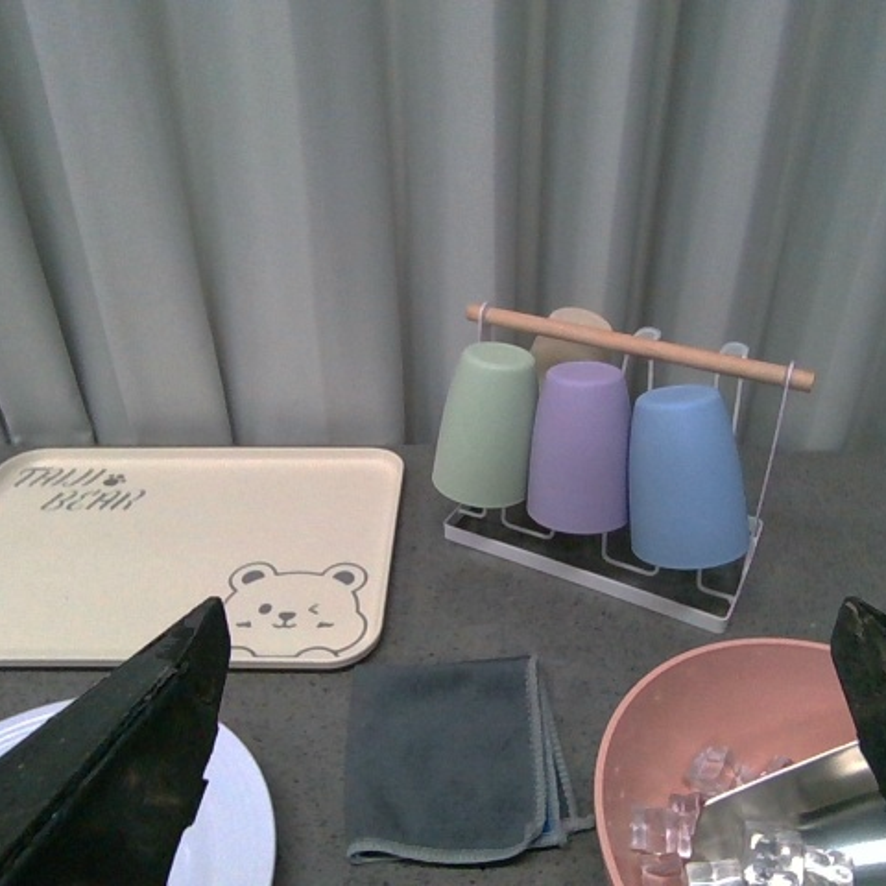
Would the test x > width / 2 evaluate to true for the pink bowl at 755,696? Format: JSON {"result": "yes"}
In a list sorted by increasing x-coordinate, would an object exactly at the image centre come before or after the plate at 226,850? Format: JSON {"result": "after"}
